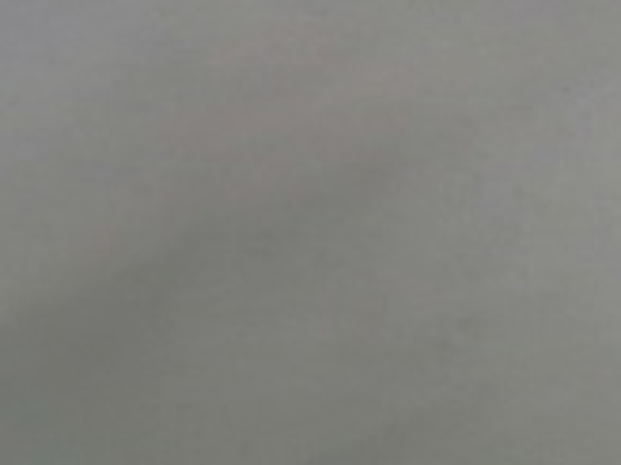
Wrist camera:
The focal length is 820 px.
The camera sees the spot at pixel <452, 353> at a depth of 8 in.
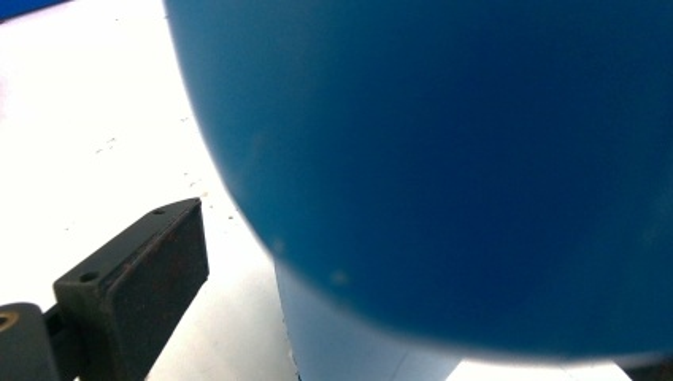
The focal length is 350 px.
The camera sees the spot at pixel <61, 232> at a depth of 7 in.
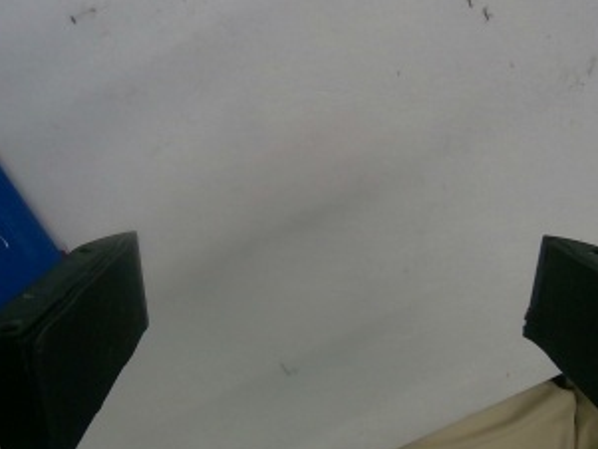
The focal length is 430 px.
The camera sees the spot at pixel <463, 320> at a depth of 7 in.
